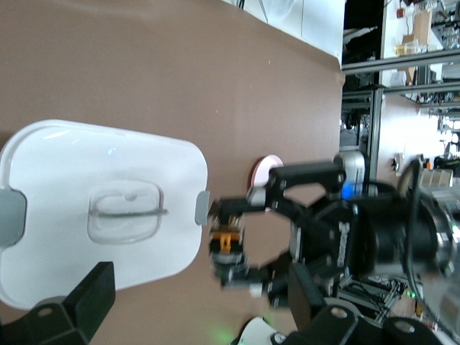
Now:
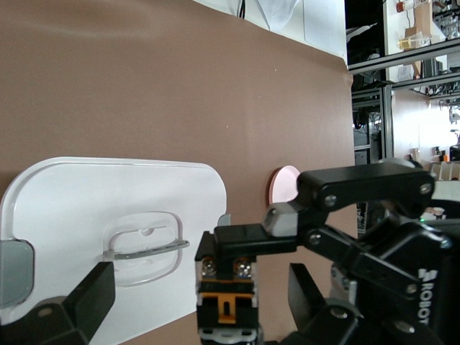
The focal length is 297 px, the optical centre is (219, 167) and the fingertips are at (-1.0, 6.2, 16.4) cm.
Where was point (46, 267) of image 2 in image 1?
[37, 217]
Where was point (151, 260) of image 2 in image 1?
[132, 224]
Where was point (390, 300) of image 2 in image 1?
[322, 242]
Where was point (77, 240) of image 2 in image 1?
[66, 197]
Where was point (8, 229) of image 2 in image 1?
[4, 179]
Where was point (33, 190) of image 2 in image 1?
[29, 148]
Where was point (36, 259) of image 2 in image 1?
[28, 208]
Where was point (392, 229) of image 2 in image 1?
[325, 201]
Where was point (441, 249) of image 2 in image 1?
[352, 214]
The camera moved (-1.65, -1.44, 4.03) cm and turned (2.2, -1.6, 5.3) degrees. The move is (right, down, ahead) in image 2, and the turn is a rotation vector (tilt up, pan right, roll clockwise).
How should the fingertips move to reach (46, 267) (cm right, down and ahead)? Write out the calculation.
In image 1: (37, 217)
Lens distortion: small
With the camera's turn undone = (37, 217) rotated by (-2.2, 1.6, -5.3) degrees = (53, 244)
Parallax in y = 244 - 267 = -23 px
Pixels from centre = 244 - 167 = 77 px
Depth = (focal length * move down - pixels from centre * move ahead) / parallax = (297 * (-1.44) - 77 * 4.03) / (-23) = (-427.68 - 310.31) / (-23) = -737.99 / (-23) = 32.1 cm
Right of the camera ≈ -18.9 cm
Down from the camera ≈ 11.0 cm
Offset = (right, down, depth) - fingertips = (-18.9, 11.0, 32.1) - (-1.0, 6.2, 16.4) = (-17.9, 4.8, 15.7) cm
Between the fingers? no
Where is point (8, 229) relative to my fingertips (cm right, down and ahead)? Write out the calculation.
In image 1: (4, 179)
Lens distortion: small
With the camera's turn undone = (4, 179) rotated by (-2.2, 1.6, -5.3) degrees = (18, 209)
Parallax in y = 209 - 229 = -20 px
Pixels from centre = 209 - 167 = 42 px
Depth = (focal length * move down - pixels from centre * move ahead) / parallax = (297 * (-1.44) - 42 * 4.03) / (-20) = (-427.68 - 169.26) / (-20) = -596.94 / (-20) = 29.8 cm
Right of the camera ≈ -21.5 cm
Down from the camera ≈ 6.3 cm
Offset = (right, down, depth) - fingertips = (-21.5, 6.3, 29.8) - (-1.0, 6.2, 16.4) = (-20.5, 0.1, 13.4) cm
Between the fingers? no
